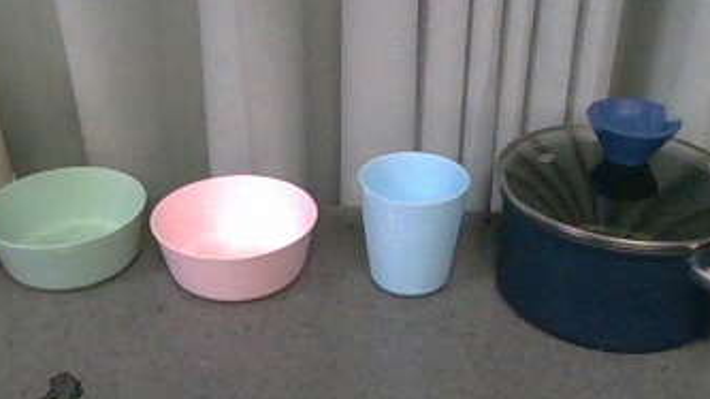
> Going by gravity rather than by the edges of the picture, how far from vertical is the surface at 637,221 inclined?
Around 88°
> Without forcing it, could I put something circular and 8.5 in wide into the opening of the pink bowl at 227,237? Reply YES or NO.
NO
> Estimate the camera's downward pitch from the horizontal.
Around 29°
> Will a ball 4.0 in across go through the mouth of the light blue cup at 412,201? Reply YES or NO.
NO
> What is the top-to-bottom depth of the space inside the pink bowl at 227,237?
Around 1.5 in
